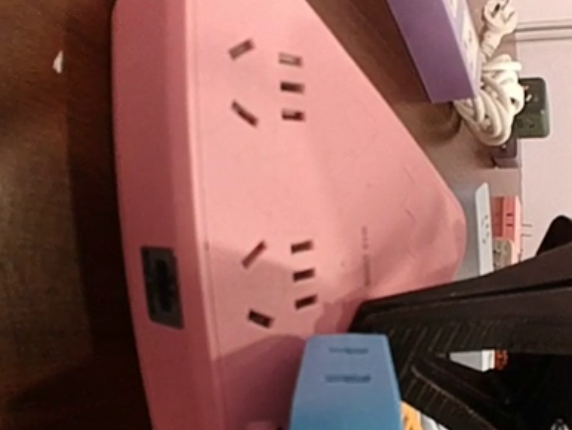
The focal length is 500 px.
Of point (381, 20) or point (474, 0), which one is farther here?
point (474, 0)

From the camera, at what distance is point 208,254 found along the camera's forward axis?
0.09 m

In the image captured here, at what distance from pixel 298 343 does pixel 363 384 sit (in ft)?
0.11

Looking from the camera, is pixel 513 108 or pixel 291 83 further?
pixel 513 108

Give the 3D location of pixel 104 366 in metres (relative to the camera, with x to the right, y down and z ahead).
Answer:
(-0.041, 0.033, 0.103)

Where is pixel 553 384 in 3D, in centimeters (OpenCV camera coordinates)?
(7.3, 4.5, 11.6)

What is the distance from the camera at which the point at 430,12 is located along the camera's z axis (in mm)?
248

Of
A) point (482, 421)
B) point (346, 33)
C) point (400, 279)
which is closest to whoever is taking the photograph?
point (482, 421)

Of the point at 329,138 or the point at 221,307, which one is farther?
the point at 329,138

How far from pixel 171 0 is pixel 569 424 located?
0.14 meters

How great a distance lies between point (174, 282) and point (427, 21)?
223mm

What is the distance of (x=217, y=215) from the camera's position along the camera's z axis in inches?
3.60

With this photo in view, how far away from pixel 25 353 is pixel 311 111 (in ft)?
0.26

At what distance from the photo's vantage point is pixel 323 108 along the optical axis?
116 millimetres

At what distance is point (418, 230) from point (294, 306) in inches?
2.36

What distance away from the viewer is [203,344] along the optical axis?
0.295 feet

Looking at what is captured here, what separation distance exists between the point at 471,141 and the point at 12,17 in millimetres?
394

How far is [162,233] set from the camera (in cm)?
9.3

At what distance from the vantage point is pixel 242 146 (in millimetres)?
96

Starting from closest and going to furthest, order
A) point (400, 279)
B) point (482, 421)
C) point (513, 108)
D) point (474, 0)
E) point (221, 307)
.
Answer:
point (221, 307) < point (482, 421) < point (400, 279) < point (513, 108) < point (474, 0)

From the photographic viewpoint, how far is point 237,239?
0.313ft

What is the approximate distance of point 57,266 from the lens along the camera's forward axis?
0.312ft

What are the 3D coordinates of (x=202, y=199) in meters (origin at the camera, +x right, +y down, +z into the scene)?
(-0.015, -0.003, 0.089)
